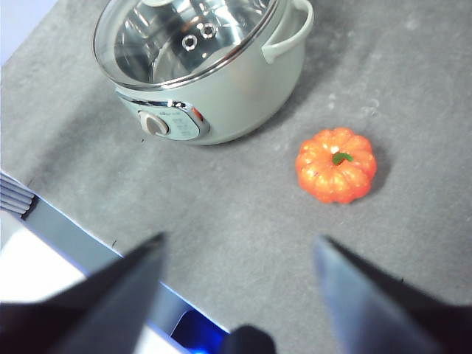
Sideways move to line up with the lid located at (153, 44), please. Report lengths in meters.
0.128 to the left
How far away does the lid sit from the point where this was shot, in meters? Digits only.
0.485
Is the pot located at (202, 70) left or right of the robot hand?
left
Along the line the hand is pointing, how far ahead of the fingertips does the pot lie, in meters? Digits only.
0.226
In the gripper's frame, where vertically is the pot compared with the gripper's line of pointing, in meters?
0.051 up
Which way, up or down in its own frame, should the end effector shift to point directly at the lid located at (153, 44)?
up
